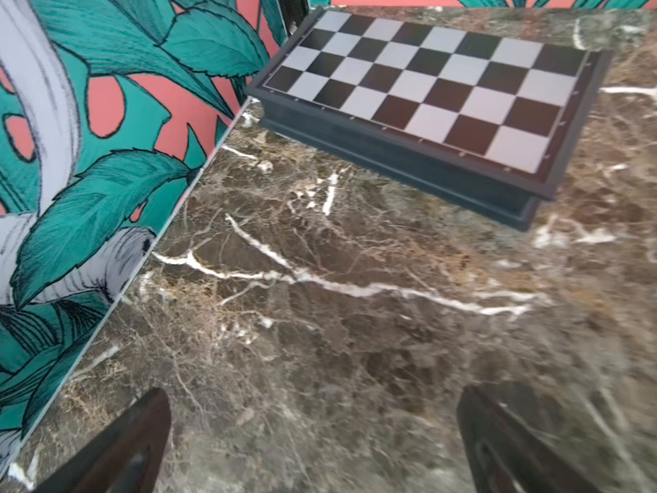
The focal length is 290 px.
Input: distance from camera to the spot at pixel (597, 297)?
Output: 18.4 cm
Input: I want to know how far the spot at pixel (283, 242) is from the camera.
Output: 23.5 cm
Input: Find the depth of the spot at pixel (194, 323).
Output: 21.9 cm
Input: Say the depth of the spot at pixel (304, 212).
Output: 24.4 cm
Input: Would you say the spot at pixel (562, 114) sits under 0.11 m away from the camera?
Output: no
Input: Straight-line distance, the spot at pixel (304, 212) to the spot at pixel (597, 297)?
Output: 19.5 cm
